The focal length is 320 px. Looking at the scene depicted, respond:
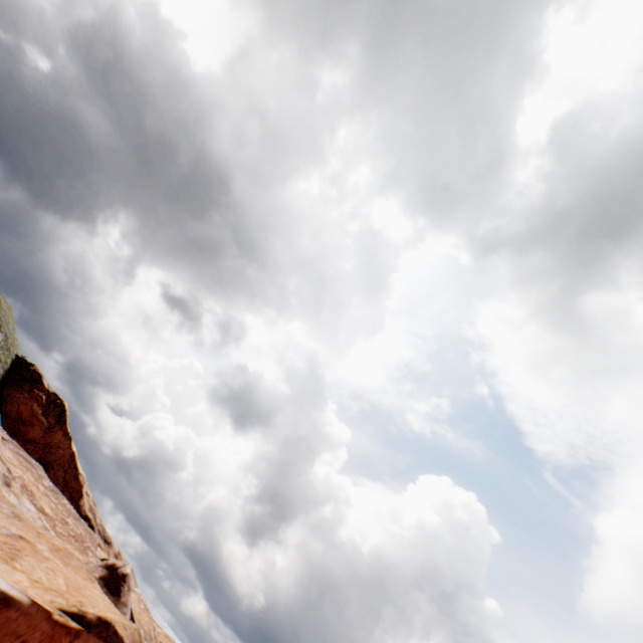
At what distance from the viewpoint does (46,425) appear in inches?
1785

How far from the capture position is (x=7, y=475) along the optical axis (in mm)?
17266

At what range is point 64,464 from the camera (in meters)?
45.4

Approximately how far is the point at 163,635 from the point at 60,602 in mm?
43874

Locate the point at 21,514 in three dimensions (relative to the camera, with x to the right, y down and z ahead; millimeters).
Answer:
(-12935, 8342, 13867)

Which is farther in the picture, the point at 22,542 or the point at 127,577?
the point at 127,577

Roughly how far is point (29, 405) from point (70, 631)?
1941 inches

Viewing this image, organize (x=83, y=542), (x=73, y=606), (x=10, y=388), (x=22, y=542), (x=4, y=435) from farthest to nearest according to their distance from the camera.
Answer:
(x=10, y=388) > (x=4, y=435) > (x=83, y=542) > (x=22, y=542) > (x=73, y=606)

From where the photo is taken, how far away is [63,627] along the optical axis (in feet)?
29.3

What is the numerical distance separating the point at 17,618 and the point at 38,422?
49.0 metres

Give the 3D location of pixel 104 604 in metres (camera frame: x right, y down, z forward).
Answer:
(-8.13, 10.62, 12.08)

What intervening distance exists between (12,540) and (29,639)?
12.6ft

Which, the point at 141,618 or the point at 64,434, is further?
the point at 64,434

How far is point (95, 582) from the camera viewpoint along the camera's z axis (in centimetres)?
1389

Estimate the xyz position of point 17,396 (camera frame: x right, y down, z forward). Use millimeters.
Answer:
(-42096, 10367, 44531)

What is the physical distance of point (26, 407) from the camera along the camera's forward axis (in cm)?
4447

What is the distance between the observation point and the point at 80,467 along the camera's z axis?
47469 millimetres

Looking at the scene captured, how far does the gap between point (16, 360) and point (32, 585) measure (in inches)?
2084

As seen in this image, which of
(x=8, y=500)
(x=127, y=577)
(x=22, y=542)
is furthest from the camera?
(x=127, y=577)

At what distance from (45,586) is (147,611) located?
108ft

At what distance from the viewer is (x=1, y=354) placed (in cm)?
4344

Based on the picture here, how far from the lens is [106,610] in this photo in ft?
37.0

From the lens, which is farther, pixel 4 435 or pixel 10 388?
pixel 10 388
